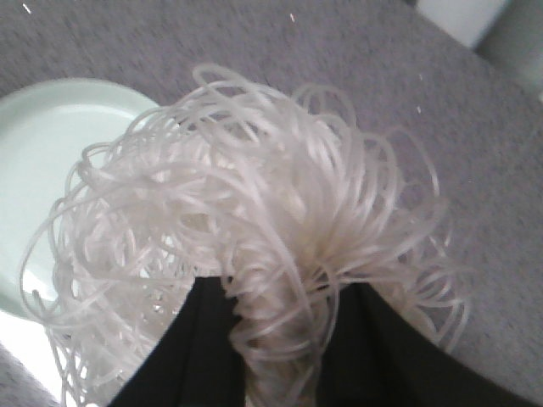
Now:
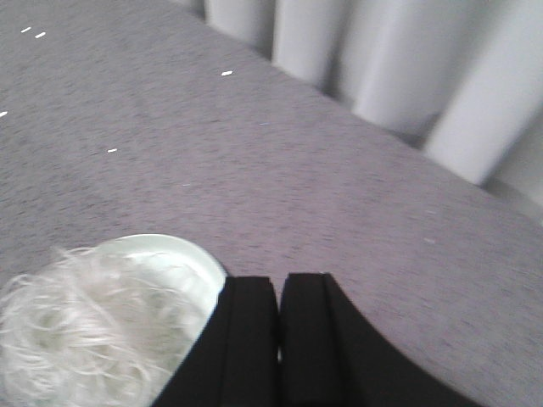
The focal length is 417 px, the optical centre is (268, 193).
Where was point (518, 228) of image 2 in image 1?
[510, 103]
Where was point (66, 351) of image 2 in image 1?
out of view
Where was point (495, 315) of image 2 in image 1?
[478, 191]
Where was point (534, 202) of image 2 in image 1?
[529, 77]
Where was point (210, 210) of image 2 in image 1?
[167, 65]
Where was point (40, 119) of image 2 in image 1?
out of view
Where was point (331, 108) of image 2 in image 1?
out of view
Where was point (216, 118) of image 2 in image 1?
out of view
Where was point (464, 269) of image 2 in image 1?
[451, 143]
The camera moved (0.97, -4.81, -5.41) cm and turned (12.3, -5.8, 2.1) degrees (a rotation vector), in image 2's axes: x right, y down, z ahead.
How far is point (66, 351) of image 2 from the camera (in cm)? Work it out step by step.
In image 1: out of view, so can't triangulate
Estimated depth ≈ 31.9 cm
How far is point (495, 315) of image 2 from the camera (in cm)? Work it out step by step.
In image 1: (478, 191)
Lens distortion: small
With the camera's turn undone = (478, 191) rotated by (-12.3, 5.8, -2.1) degrees = (541, 275)
Parallax in x = 541 − 495 = 46 px
Pixels from centre = 541 − 268 = 273 px
Depth = (focal length × move right − pixels from centre × move ahead) / parallax = (417 × 0.97 − 273 × (-5.41)) / 46 = (404.49 − (-1476.93)) / 46 = 1881.42 / 46 = 40.9 cm
